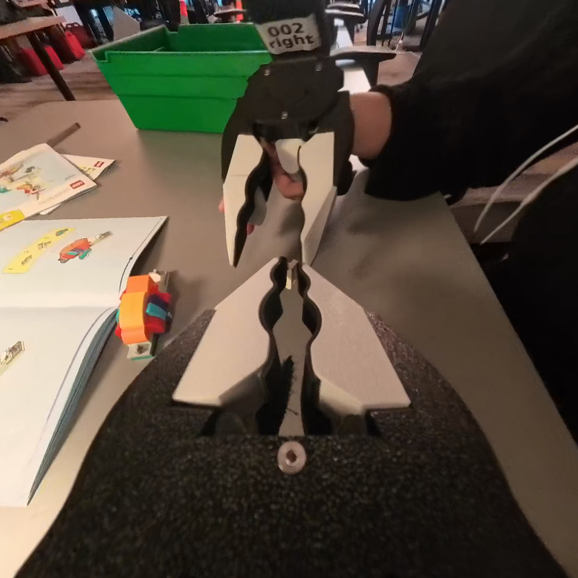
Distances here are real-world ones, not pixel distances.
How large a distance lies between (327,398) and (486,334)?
0.17 m

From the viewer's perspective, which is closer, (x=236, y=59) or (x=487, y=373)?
(x=487, y=373)

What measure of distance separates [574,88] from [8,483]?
1.557 feet

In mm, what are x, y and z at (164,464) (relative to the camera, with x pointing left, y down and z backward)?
(25, 35, -49)

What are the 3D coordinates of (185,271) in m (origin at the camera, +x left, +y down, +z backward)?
(0.098, -0.017, -0.229)

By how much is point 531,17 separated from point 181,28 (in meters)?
0.55

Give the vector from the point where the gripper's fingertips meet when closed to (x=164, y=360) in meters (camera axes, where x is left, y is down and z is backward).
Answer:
(0.039, 0.037, 0.077)

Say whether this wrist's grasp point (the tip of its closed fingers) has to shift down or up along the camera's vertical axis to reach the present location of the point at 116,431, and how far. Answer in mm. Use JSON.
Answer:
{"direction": "down", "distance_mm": 49}

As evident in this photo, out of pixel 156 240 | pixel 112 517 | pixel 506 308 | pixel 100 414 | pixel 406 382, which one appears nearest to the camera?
pixel 112 517

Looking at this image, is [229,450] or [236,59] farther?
[236,59]

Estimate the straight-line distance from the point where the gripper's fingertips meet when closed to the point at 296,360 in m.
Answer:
0.07

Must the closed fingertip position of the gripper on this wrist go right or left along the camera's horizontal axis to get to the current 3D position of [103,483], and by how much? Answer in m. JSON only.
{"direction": "left", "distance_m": 0.038}

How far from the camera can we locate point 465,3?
1.530 ft

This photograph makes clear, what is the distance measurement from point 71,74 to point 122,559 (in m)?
5.91

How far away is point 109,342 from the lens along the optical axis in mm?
188

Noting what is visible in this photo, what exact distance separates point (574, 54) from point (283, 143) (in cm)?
23.2

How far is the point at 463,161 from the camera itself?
25.8 cm

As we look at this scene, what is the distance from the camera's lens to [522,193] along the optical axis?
4.781 feet

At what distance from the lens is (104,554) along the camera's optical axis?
3.8 centimetres

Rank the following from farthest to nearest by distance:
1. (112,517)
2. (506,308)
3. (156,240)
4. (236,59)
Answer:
1. (236,59)
2. (156,240)
3. (506,308)
4. (112,517)

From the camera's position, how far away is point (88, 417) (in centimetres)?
15.7

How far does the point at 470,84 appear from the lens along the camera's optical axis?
0.23 m

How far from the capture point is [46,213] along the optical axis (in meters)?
0.29

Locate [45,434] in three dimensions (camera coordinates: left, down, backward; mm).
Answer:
(147, 88, -147)

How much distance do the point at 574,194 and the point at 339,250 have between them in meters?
0.17

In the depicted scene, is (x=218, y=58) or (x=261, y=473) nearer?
(x=261, y=473)

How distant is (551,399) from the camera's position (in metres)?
0.15
